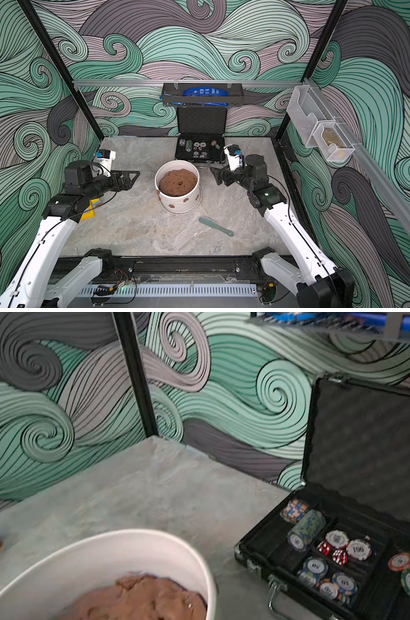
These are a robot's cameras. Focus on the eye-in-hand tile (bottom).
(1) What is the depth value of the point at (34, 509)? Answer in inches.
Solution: Around 25.1 in.
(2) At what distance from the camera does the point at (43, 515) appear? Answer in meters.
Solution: Around 0.619 m.
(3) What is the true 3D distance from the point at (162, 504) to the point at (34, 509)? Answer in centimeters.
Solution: Around 24.8 cm.
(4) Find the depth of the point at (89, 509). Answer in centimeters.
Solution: Around 60.9 cm.
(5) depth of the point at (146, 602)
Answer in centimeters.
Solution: Around 30.8 cm.
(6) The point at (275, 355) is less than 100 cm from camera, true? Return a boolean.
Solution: True
